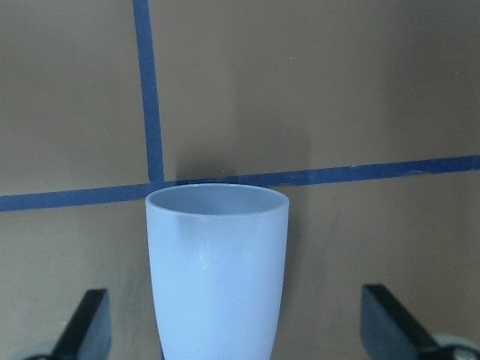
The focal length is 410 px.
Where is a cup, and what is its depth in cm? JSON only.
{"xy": [219, 235], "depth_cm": 19.2}
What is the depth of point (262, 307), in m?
0.205
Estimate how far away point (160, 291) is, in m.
0.214
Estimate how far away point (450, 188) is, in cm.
27.3
